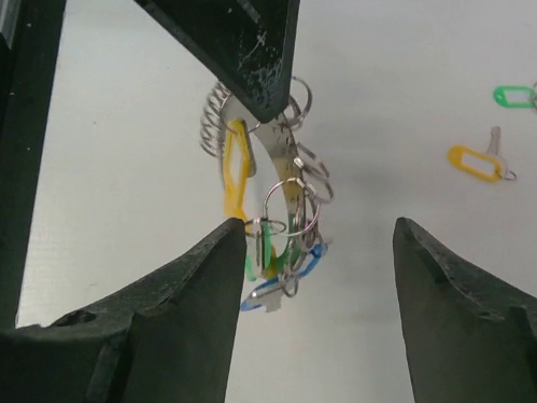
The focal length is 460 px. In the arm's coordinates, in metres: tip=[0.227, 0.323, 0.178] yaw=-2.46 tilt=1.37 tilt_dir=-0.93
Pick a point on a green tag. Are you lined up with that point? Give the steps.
Green tag: pixel (512, 96)
Where the gripper would land, going straight down: (300, 260)
Error right in the picture ≈ 0.228 m
Error up in the picture ≈ 0.217 m
Picture right, in the arm's axes = (cos(yaw), sin(yaw)) = (cos(-2.46), sin(-2.46)) = (-0.777, -0.630)
Picture up, in the arm's axes = (-sin(yaw), cos(yaw)) = (0.630, -0.777)
Move = error right * picture right + error up * picture up = 0.228 * (-0.777, -0.630) + 0.217 * (0.630, -0.777) = (-0.040, -0.312) m
New position = tip + move = (0.227, 0.323) + (-0.040, -0.312) = (0.187, 0.011) m
Distance to move = sqrt((-0.040)^2 + (-0.312)^2) = 0.315 m
Lined up (within 0.02 m)? 0.315 >= 0.02, so no
